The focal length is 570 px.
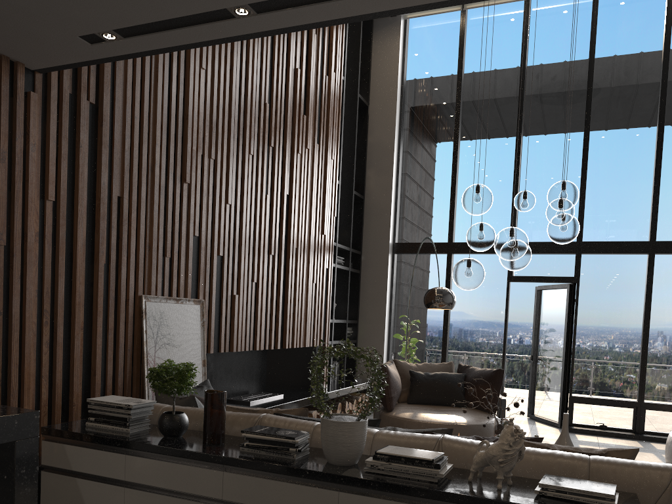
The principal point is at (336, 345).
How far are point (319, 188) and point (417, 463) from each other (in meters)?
4.89

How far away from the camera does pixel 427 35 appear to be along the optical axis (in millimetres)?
8400

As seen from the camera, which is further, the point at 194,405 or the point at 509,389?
the point at 509,389

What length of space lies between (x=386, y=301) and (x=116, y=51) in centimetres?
593

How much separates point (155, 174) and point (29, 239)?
1180 millimetres

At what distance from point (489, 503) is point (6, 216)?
2.82 meters

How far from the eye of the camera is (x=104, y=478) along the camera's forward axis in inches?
115

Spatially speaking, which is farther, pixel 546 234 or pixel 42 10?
pixel 546 234

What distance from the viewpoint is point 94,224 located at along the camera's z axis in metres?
3.65

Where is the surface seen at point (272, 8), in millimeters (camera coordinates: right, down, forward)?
(-271, -1430, 2434)

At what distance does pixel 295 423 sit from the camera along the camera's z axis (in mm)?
3008

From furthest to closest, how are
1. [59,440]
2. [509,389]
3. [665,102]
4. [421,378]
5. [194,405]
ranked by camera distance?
[509,389] > [665,102] > [421,378] > [194,405] > [59,440]

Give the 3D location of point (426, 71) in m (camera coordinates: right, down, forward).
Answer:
(1.32, -4.01, 8.42)

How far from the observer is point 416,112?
27.9ft

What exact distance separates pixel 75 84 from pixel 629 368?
6.99 meters

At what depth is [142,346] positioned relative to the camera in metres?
4.13

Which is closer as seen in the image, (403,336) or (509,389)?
(403,336)

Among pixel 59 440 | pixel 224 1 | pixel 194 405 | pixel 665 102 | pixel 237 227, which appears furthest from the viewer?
pixel 665 102

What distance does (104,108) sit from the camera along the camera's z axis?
11.9 ft

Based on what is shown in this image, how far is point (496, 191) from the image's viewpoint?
8.09m

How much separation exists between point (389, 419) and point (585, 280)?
11.9ft

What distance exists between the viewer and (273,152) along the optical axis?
224 inches

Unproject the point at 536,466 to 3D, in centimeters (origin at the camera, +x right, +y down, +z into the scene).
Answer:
(88, 53, 252)
